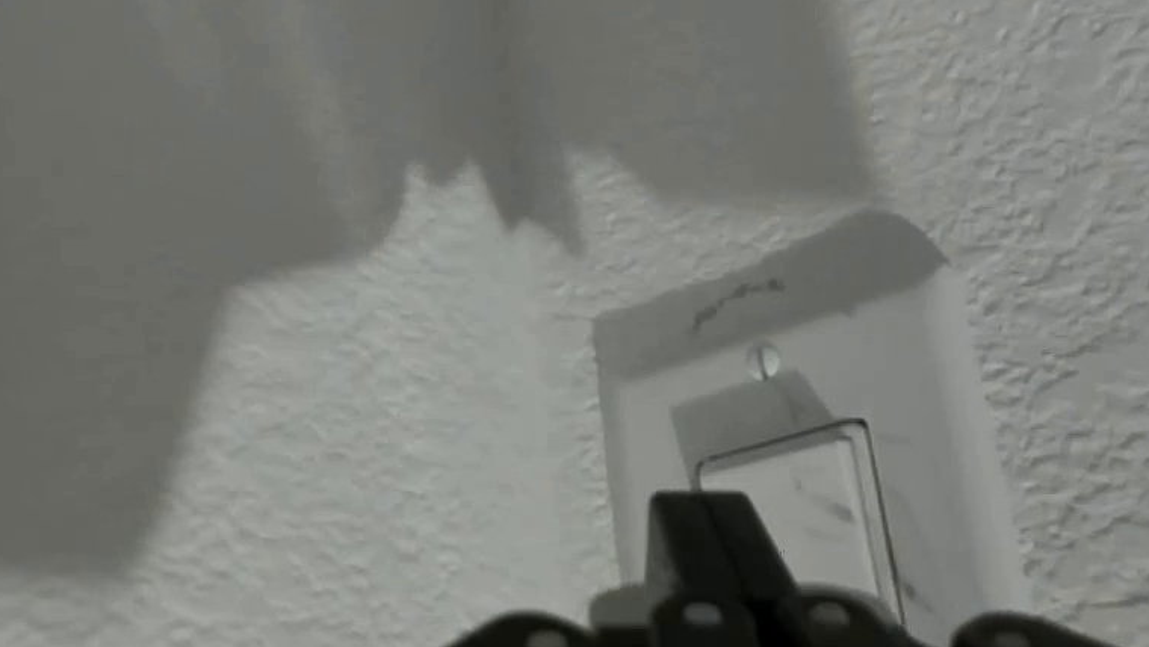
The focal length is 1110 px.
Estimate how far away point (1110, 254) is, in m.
0.17
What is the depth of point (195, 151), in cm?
18.7
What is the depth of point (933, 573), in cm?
18.0
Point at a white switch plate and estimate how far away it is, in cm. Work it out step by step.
Position in the image: (785, 354)
Edge pixels: (610, 490), (986, 408)
Span in the image = sqrt((986 - 610)^2 + (490 - 408)^2) = 385 px
True span: about 7.3 cm
Distance = focal length * true span / span in the image = 1110 * 7.3 / 385 = 21.0 cm
